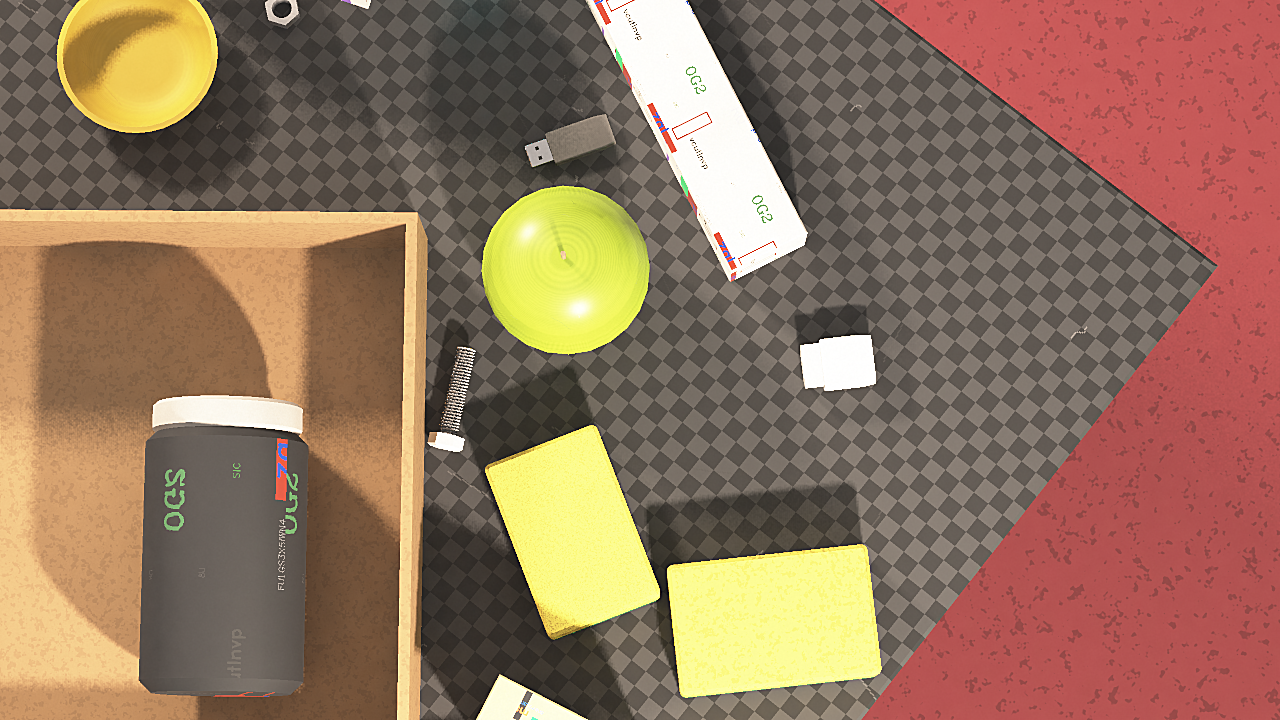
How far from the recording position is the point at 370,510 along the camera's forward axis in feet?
5.60

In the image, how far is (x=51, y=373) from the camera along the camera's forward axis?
171.6 centimetres

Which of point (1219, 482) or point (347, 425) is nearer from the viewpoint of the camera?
point (347, 425)

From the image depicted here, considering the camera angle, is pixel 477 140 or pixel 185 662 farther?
pixel 477 140

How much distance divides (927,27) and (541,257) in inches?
36.17

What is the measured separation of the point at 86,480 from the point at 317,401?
0.406 ft

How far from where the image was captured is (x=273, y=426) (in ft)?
5.40

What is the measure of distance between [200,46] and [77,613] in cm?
29.7

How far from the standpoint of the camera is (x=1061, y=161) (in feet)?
5.68

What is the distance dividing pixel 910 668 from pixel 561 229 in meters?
0.87

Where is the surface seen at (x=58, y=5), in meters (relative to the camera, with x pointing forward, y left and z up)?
(1.746, 0.302, 0.184)

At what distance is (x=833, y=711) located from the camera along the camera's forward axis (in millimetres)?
1693

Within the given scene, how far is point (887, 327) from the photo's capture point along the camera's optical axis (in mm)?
1720

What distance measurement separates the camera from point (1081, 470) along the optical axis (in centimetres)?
246.0

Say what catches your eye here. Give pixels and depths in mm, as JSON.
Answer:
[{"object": "sponge", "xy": [573, 532], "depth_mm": 1678}, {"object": "bolt", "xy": [454, 403], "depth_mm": 1705}]

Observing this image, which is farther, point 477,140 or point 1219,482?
point 1219,482

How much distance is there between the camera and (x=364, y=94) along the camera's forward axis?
5.704ft

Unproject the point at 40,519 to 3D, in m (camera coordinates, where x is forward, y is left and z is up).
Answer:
(1.706, 0.304, -0.081)
